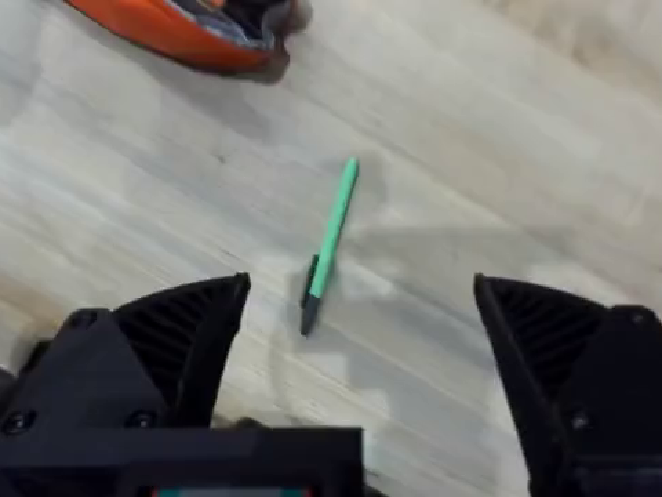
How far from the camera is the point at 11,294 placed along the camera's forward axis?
42.3cm

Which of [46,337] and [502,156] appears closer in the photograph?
[502,156]

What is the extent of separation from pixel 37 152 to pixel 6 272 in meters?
0.10

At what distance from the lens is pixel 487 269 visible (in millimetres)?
400

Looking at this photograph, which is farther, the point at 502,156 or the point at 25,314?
the point at 25,314

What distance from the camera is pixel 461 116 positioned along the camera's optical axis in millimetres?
395

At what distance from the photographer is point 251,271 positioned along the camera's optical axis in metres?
0.41

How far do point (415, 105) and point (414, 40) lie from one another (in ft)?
0.17

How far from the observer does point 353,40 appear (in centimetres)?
39.6

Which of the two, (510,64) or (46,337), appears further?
(46,337)

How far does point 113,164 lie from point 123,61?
8.2 centimetres

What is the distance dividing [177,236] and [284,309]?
105 millimetres

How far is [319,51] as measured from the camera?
15.68 inches

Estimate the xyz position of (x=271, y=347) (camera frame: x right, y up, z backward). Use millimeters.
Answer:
(-48, -80, -414)

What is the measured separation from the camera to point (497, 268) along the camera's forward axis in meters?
0.40

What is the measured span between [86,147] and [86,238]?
73 millimetres

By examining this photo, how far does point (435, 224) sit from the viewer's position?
1.314ft

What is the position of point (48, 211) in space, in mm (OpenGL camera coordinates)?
(-226, 30, -417)

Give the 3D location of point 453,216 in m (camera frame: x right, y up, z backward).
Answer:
(0.098, 0.026, -0.399)

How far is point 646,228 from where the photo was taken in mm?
392

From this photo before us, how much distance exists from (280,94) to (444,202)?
6.15 inches
